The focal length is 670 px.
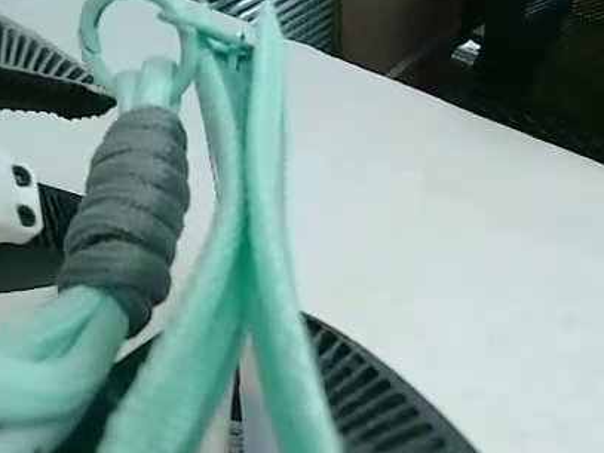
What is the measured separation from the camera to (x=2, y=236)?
0.542ft

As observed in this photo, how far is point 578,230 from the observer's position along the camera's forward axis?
379 mm

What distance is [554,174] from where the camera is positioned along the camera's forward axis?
1.342 feet

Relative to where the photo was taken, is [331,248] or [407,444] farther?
[331,248]

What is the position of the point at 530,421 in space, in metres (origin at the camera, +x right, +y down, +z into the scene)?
(0.100, 0.085, 0.304)

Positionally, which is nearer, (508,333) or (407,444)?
(407,444)

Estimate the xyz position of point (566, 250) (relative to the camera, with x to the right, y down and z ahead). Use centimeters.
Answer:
(14.1, 1.3, 37.0)

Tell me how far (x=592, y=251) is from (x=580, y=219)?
0.076 feet

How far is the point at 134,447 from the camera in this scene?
0.291 ft

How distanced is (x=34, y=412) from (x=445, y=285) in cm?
28.6

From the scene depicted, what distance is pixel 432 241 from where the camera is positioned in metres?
0.369

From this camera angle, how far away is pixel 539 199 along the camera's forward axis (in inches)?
15.50

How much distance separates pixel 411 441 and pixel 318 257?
0.853 feet

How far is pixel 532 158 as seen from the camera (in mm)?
418

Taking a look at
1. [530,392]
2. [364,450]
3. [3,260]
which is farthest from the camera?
[530,392]

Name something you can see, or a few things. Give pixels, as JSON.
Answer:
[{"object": "teal ring", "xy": [132, 18]}]

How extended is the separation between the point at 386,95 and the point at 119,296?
37.3cm

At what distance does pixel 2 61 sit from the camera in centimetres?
16.4
